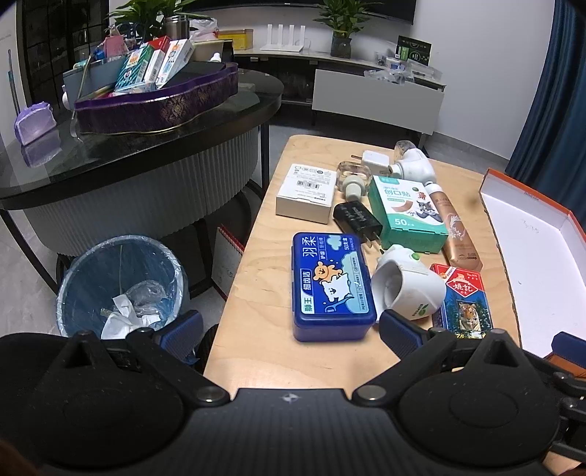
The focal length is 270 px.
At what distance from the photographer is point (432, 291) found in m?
0.185

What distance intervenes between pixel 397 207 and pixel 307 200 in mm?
97

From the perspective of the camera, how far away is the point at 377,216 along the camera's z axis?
29.2 cm

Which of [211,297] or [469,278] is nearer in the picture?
[469,278]

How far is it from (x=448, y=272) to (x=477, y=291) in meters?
0.036

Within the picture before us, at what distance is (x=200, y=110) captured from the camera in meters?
0.355

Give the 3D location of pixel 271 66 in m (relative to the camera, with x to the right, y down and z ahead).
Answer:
(-0.108, -0.947, 1.166)

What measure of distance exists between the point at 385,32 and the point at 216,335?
1.723 metres

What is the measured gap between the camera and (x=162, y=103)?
29.0 centimetres

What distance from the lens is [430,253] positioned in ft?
0.898

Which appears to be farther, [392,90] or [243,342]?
[392,90]

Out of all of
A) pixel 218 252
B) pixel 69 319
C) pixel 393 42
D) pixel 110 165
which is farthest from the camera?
pixel 393 42

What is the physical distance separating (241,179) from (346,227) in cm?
36.1

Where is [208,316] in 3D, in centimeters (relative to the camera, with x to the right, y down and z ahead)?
(-19.9, 15.3, 60.7)

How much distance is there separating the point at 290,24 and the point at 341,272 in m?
1.616

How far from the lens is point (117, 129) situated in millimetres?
311

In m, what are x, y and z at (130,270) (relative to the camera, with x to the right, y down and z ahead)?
(-0.289, 0.034, 0.423)

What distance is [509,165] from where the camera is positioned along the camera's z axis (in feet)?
4.347

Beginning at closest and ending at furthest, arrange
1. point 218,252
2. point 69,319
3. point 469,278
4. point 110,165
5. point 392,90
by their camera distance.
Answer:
point 469,278, point 110,165, point 69,319, point 218,252, point 392,90

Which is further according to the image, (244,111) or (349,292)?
(244,111)

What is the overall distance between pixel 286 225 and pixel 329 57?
49.29 inches

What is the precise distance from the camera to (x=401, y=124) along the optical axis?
112.6cm

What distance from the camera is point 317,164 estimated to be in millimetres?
388
